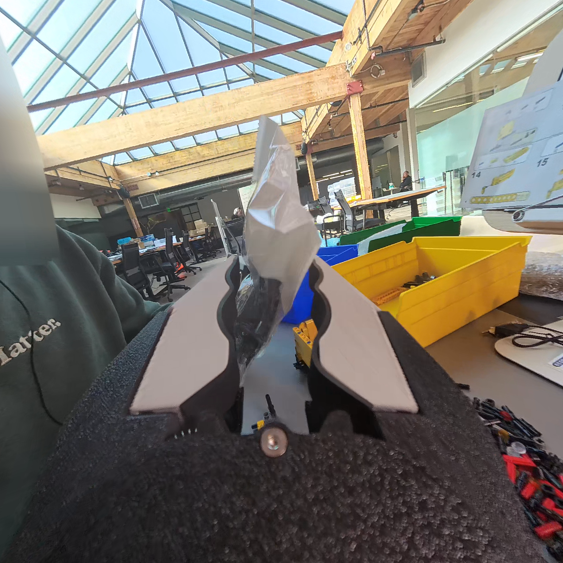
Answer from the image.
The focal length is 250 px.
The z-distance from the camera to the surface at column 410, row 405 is six centimetres.
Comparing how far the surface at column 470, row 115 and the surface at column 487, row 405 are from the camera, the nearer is the surface at column 487, row 405.
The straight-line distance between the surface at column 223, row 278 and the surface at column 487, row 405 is twenty-nine centimetres.
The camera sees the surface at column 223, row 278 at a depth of eleven centimetres.
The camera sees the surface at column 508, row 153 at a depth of thirty centimetres.
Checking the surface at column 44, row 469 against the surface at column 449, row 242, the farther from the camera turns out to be the surface at column 449, row 242.
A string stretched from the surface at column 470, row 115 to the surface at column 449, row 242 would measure five hundred fifty-one centimetres.
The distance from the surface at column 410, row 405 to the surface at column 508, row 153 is thirty-nine centimetres.
